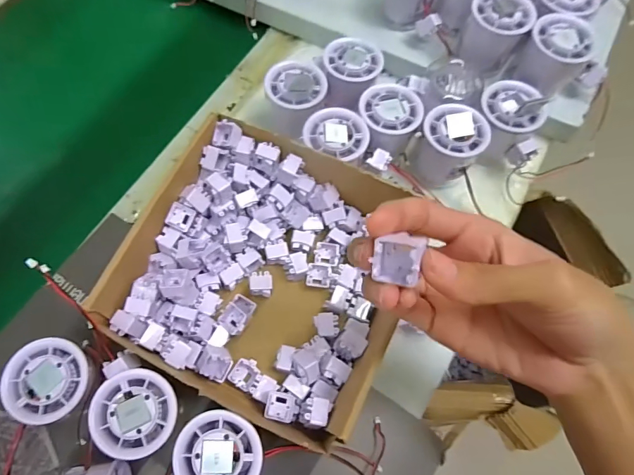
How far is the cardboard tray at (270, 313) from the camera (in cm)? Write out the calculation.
Opposite edges: (139, 214), (391, 341)
Physical span ≈ 23.4 cm
Apparent span = sqrt((391 - 139)^2 + (341 - 214)^2) = 282 px
Focal length ≈ 400 px
Depth = focal length * physical span / apparent span = 400 * 23.4 / 282 = 33.2 cm
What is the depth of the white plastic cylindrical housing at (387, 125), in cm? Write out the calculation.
Opposite edges: (392, 83), (392, 158)
Physical span ≈ 7.2 cm
Apparent span = 158 - 83 = 75 px
Depth = focal length * physical span / apparent span = 400 * 7.2 / 75 = 38.4 cm
